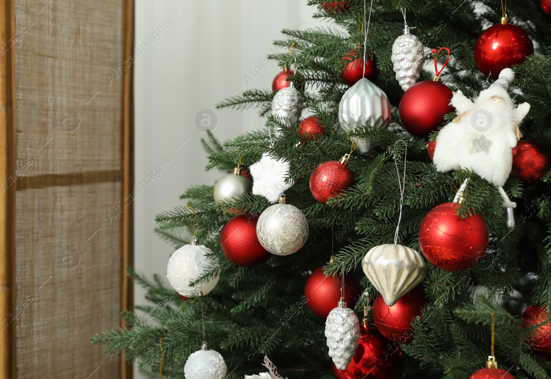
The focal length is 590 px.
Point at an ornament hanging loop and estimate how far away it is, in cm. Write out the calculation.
Pixel: (435, 63)
Opposite edges: (436, 80), (443, 47)
Apparent size = sqrt((443 - 436)^2 + (80 - 47)^2) = 34 px
Actual size: about 4.4 cm
Depth = focal length * actual size / apparent size = 590 * 4.4 / 34 = 76.4 cm
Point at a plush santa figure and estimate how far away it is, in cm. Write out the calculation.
Pixel: (483, 134)
Opposite edges: (470, 170), (507, 68)
Apparent size = sqrt((507 - 470)^2 + (170 - 68)^2) = 109 px
Actual size: about 12.3 cm
Depth = focal length * actual size / apparent size = 590 * 12.3 / 109 = 66.6 cm
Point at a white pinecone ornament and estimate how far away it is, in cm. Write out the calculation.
Pixel: (342, 334)
Opposite edges: (342, 300), (342, 369)
Apparent size = 369 - 300 = 69 px
Actual size: about 8.5 cm
Depth = focal length * actual size / apparent size = 590 * 8.5 / 69 = 72.7 cm
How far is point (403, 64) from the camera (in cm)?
76.8
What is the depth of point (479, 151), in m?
0.656
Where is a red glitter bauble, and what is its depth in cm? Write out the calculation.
Pixel: (452, 237)
Opposite edges: (421, 225), (485, 250)
Apparent size = sqrt((485 - 421)^2 + (250 - 225)^2) = 69 px
Actual size: about 7.3 cm
Depth = focal length * actual size / apparent size = 590 * 7.3 / 69 = 62.4 cm
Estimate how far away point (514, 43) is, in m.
0.737
